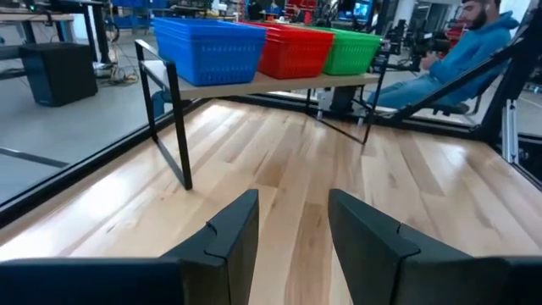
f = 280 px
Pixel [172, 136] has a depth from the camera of 0.55 m.
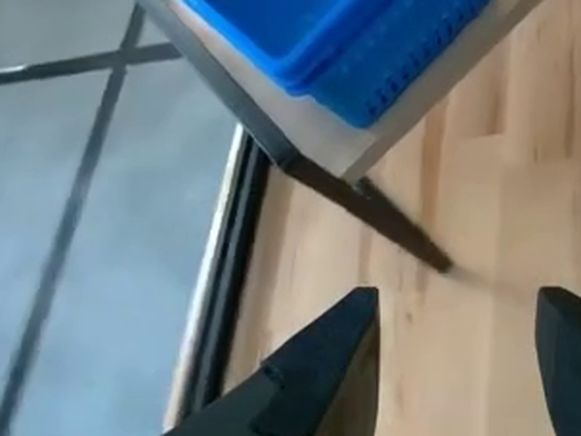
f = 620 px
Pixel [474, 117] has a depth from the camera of 0.42 m.
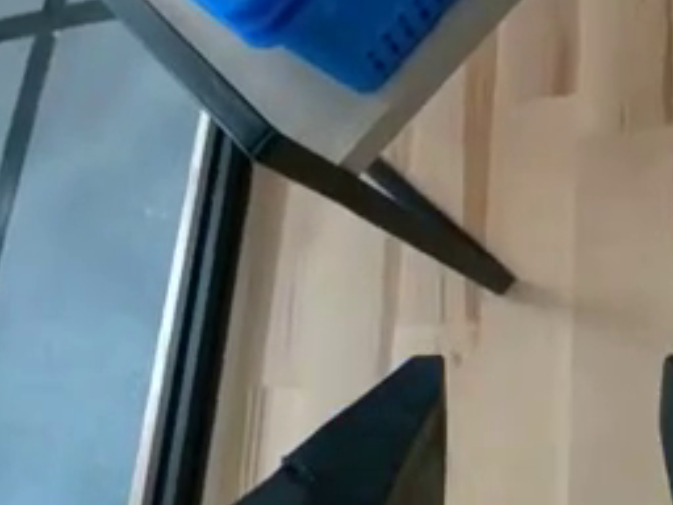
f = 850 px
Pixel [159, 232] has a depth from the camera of 1.72 m.
